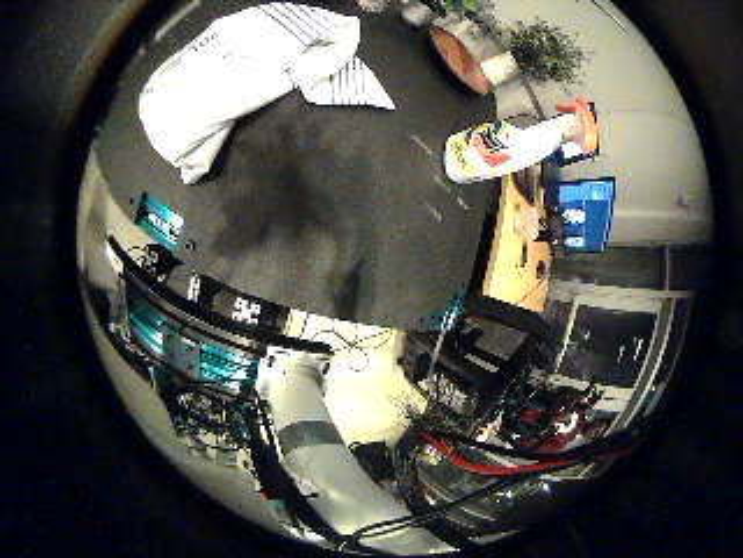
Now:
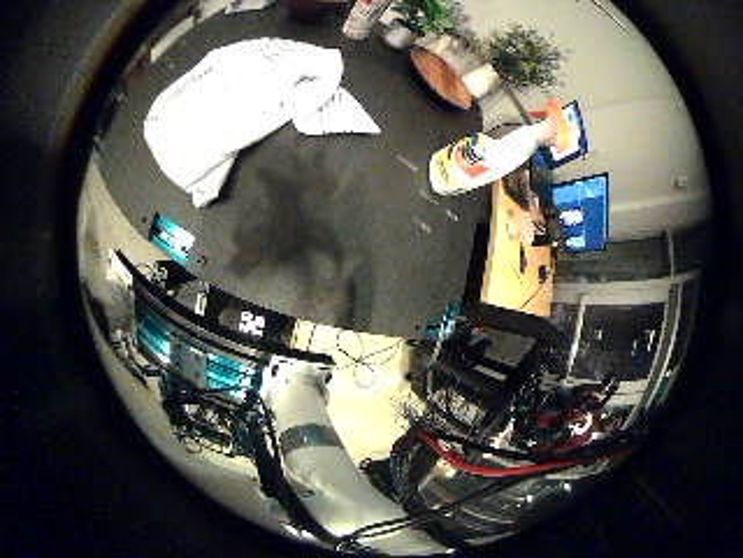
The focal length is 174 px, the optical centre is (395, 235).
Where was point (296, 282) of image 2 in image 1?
[292, 268]
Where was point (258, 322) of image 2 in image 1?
[254, 309]
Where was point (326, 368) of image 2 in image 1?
[324, 359]
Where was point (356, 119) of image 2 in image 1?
[371, 91]
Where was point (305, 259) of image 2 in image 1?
[303, 243]
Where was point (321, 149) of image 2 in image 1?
[329, 122]
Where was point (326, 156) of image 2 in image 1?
[334, 130]
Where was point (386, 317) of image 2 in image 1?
[388, 307]
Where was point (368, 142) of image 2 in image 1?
[381, 118]
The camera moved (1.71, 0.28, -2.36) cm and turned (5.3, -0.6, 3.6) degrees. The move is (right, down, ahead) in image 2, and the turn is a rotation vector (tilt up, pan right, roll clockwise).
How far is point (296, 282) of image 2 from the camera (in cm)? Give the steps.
Same point in image 1: (292, 268)
Lens distortion: too large to triangulate
Depth by eye ≈ 21.1 cm
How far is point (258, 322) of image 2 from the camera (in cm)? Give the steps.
Same point in image 1: (254, 309)
Lens distortion: too large to triangulate
Depth by eye ≈ 26.4 cm
